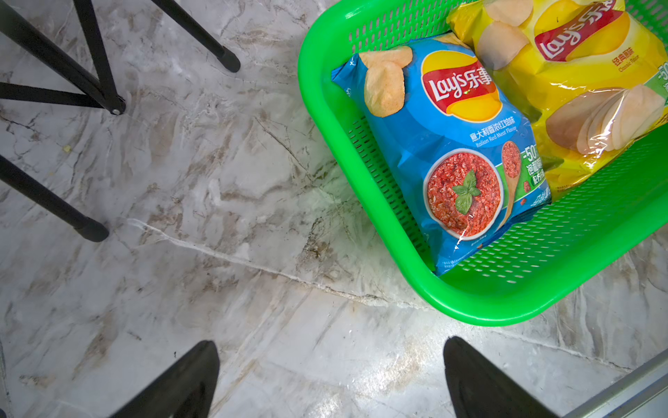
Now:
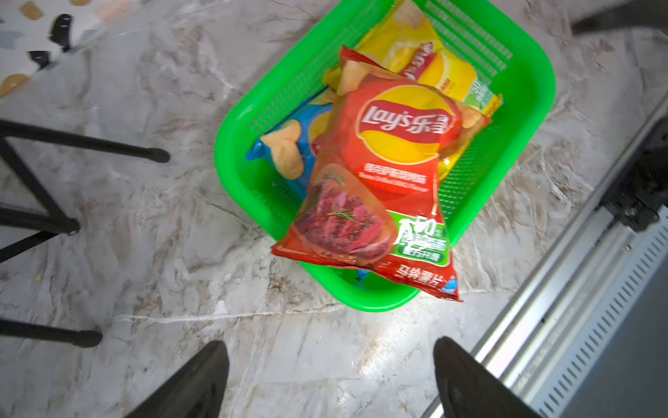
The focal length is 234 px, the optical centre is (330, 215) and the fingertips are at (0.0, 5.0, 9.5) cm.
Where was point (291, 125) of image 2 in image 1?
[402, 50]
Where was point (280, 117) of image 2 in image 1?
[384, 45]
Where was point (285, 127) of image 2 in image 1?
[394, 49]
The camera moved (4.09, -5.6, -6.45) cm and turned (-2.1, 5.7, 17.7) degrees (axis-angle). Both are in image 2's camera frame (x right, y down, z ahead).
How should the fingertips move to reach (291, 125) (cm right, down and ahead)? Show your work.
Match in image 1: (402, 50)
Lens distortion: small
Corrected for the turn = (402, 50) rotated by (2.1, -5.7, -17.7) degrees = (324, 29)
Shift in y = 29 - 125 = -96 px
Pixels from centre = 29 - 215 = -186 px
Depth = (focal length × move down - pixels from centre × move ahead) / shift = (234 × (-5.6) - (-186) × (-6.45)) / (-96) = (-1310.4 - 1199.7) / (-96) = -2510.1 / (-96) = 26.1 cm
Right of the camera ≈ -4.4 cm
Down from the camera ≈ -9.4 cm
Offset = (right, down, depth) - fingertips = (-4.4, -9.4, 26.1) - (0.0, 5.0, 9.5) = (-4.4, -14.4, 16.6) cm
Would closing now pinch that exact spot? no
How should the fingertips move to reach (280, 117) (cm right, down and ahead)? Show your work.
Match in image 1: (384, 45)
Lens distortion: small
Corrected for the turn = (384, 45) rotated by (2.1, -5.7, -17.7) degrees = (305, 28)
Shift in y = 28 - 117 = -89 px
Pixels from centre = 28 - 215 = -187 px
Depth = (focal length × move down - pixels from centre × move ahead) / shift = (234 × (-5.6) - (-187) × (-6.45)) / (-89) = (-1310.4 - 1206.15) / (-89) = -2516.55 / (-89) = 28.3 cm
Right of the camera ≈ -6.1 cm
Down from the camera ≈ -11.1 cm
Offset = (right, down, depth) - fingertips = (-6.1, -11.1, 28.3) - (0.0, 5.0, 9.5) = (-6.1, -16.1, 18.8) cm
Would closing now pinch that exact spot? no
